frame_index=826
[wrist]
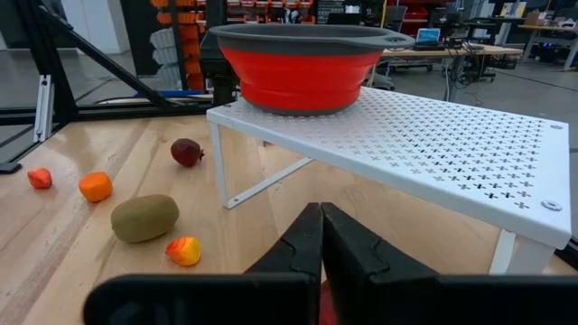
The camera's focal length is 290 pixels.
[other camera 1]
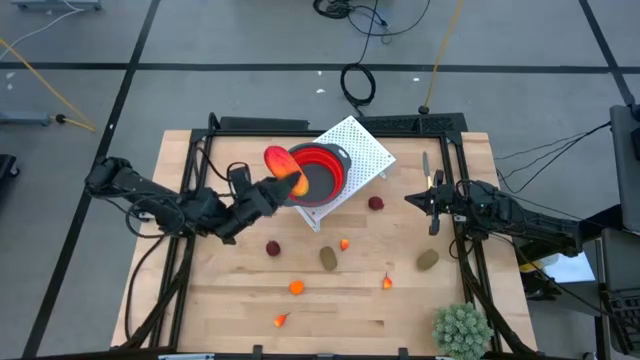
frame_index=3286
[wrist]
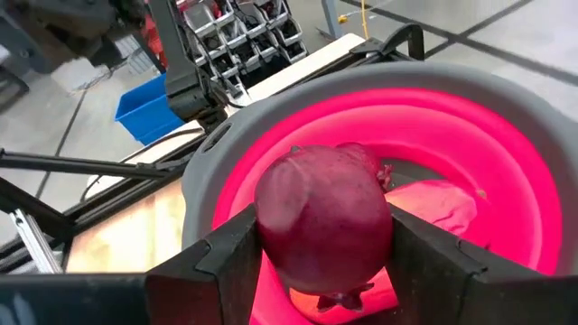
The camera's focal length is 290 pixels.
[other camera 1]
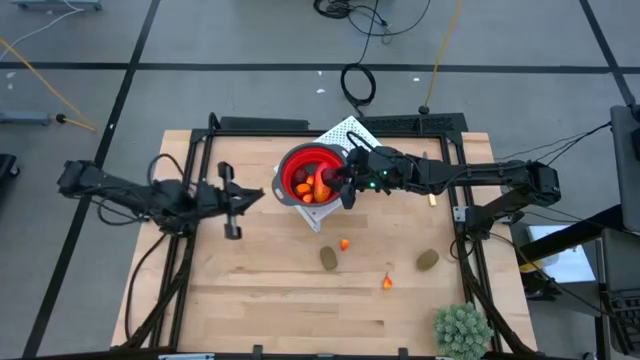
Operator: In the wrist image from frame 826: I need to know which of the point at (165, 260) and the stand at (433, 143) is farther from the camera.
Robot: The point at (165, 260).
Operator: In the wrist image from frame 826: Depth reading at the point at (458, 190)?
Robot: The point at (458, 190) sits about 187 millimetres away.
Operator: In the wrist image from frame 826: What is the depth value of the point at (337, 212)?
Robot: That's 93 millimetres.
